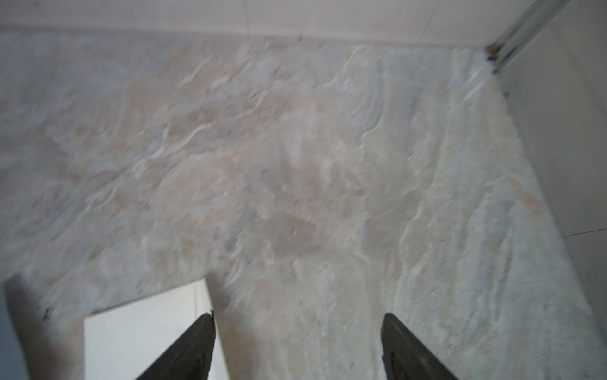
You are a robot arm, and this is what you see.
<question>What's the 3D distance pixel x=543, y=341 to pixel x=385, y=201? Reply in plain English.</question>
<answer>Just about 0.213m.</answer>
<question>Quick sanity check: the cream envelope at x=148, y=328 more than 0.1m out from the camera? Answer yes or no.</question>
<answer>Yes</answer>
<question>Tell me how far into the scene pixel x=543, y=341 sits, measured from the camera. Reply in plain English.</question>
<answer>Close to 0.229m.</answer>
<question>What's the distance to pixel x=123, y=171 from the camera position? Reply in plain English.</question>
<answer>0.269m, roughly.</answer>
